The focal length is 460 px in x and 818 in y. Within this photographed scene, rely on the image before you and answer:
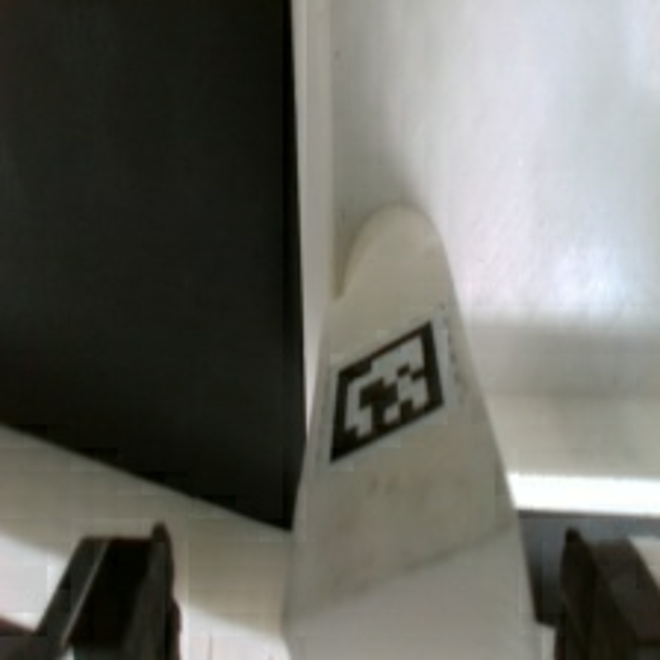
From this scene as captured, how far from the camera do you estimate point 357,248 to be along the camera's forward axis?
0.136 meters

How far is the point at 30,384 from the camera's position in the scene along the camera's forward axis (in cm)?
16.7

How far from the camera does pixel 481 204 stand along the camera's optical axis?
0.455 feet

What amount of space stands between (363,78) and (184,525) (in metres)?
0.105

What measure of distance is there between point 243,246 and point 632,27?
0.380 feet

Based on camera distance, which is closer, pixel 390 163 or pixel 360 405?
pixel 360 405

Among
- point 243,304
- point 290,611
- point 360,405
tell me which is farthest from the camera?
point 243,304

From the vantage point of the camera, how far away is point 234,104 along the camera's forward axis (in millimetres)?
139

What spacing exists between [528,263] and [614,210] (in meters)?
0.025

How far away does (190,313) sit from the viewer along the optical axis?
0.156 metres

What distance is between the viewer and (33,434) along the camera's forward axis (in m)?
0.171

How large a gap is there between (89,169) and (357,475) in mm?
117

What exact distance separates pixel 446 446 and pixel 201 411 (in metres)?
0.115

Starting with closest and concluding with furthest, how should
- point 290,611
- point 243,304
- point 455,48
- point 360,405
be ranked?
point 290,611
point 360,405
point 455,48
point 243,304

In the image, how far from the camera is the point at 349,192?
14.1 cm

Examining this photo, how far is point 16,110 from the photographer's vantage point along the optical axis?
14.4cm

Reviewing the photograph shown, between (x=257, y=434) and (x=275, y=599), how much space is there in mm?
32

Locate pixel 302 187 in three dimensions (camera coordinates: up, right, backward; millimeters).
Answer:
(19, -8, -114)

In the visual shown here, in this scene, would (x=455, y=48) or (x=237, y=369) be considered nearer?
(x=455, y=48)

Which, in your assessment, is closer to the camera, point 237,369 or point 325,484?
point 325,484

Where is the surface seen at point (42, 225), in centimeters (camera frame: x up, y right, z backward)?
(1.8, -9.5, -15.3)

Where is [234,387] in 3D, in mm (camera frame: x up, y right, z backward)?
(-12, -35, -161)

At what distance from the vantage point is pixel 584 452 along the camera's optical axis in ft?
0.447
